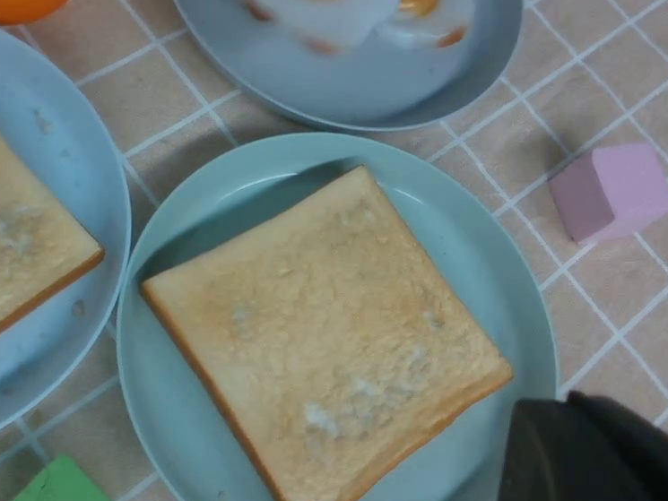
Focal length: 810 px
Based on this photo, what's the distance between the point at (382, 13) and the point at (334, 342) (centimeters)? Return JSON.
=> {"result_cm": 18.2}
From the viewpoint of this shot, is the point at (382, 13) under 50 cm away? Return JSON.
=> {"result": true}
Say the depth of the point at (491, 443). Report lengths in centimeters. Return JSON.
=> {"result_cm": 35.6}
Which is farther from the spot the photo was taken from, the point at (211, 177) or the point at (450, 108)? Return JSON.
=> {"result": "point at (450, 108)"}
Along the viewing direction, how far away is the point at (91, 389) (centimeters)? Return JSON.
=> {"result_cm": 30.8}
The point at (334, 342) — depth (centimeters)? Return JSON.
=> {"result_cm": 33.0}
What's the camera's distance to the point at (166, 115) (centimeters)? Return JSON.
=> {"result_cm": 36.6}
